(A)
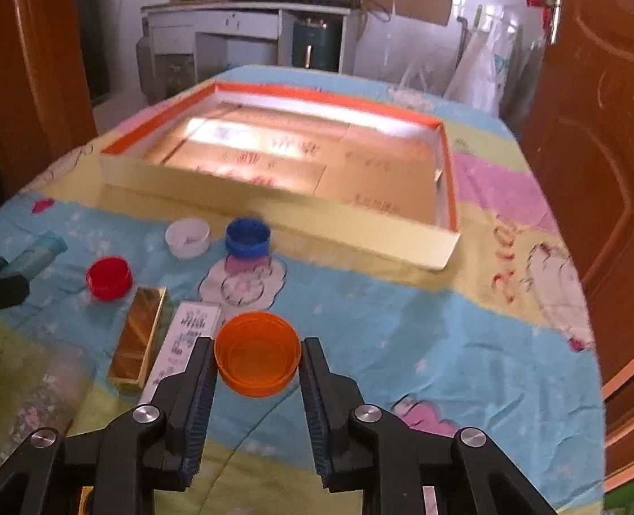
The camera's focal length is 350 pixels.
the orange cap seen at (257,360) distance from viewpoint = 0.11 m
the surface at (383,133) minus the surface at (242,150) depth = 0.07 m
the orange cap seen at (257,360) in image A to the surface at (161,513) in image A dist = 0.09 m
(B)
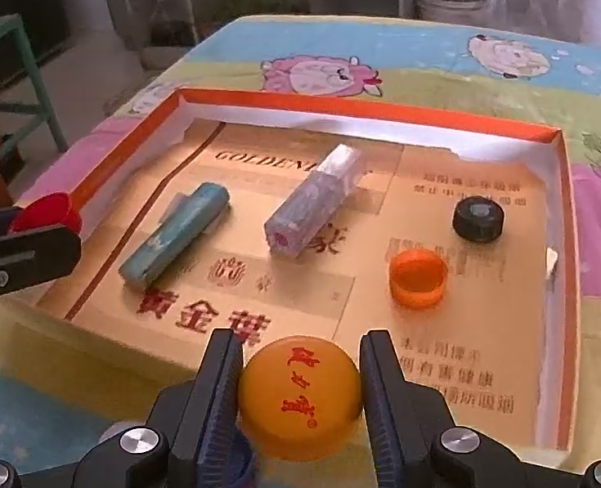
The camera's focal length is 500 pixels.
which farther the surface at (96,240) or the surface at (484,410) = the surface at (96,240)
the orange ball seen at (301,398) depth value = 0.11 m
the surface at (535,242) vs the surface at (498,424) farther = the surface at (535,242)
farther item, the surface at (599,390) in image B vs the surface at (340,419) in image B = the surface at (599,390) in image B
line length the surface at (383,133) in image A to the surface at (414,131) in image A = 0.04 m
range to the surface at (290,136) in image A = 0.35 m
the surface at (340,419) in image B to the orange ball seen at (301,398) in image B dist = 0.01 m
